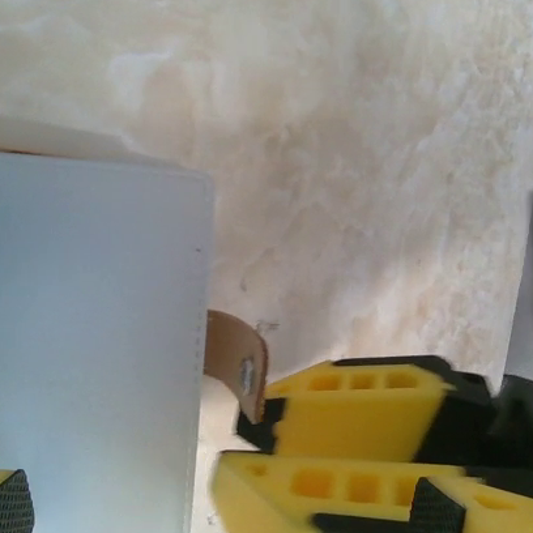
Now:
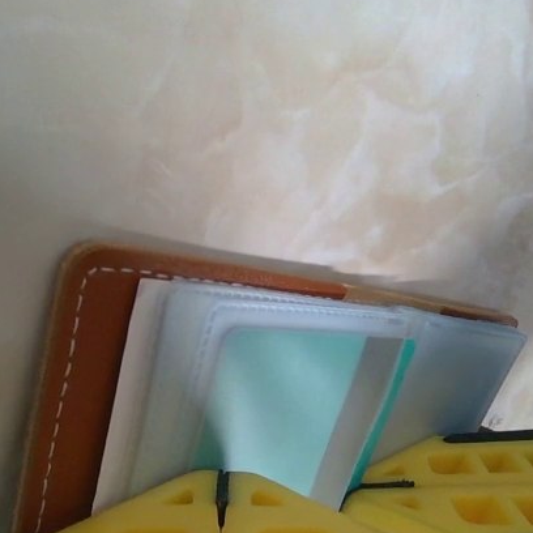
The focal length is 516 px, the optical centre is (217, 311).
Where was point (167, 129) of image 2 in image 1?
out of view
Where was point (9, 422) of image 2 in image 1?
out of view
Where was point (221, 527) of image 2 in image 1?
on the gripper
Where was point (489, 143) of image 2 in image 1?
out of view
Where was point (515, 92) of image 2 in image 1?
out of view
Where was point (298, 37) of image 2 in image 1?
out of view
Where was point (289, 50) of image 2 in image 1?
out of view
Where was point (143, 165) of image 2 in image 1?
out of view
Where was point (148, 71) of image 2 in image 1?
out of view
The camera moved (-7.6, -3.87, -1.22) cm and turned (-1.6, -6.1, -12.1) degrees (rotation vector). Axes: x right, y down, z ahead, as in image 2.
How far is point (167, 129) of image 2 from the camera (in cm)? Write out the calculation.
Match in image 1: out of view, so can't triangulate
Depth by eye ≈ 6.9 cm
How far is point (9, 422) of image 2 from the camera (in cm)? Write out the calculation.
Match in image 1: out of view, so can't triangulate
Depth by eye ≈ 7.1 cm
